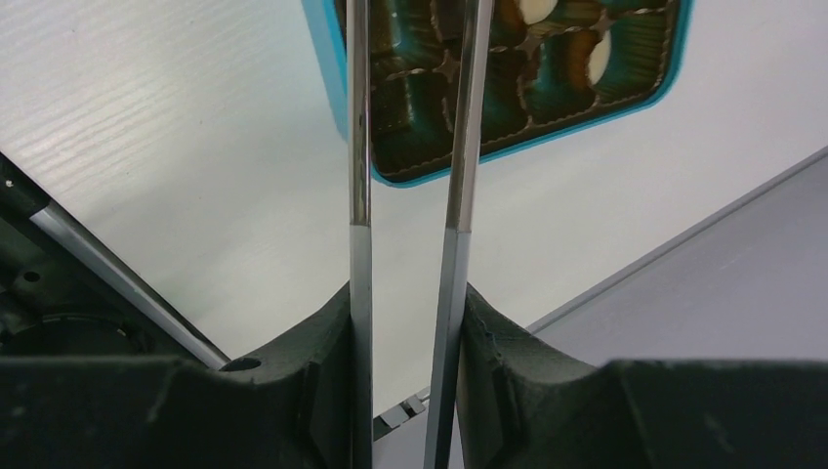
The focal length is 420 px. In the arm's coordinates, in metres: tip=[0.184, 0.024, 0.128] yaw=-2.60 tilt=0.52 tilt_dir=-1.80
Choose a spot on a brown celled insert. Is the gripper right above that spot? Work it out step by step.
Brown celled insert: at (544, 98)
Spot straight below the gripper: (332, 167)
Error right in the image ≈ 0.119 m
Error up in the image ≈ 0.037 m
Image right, in the arm's axes = (cos(yaw), sin(yaw)) = (cos(-2.60), sin(-2.60)) = (-0.857, -0.516)
Image up, in the arm's axes = (-sin(yaw), cos(yaw)) = (0.516, -0.857)
Move = error right × image right + error up × image up = 0.119 × (-0.857, -0.516) + 0.037 × (0.516, -0.857) = (-0.083, -0.093) m
Target = tip + move = (0.184, 0.024) + (-0.083, -0.093) = (0.101, -0.069) m
Distance to move = √((-0.083)² + (-0.093)²) = 0.125 m
Lined up (within 0.02 m)? 0.125 ≥ 0.02, so no
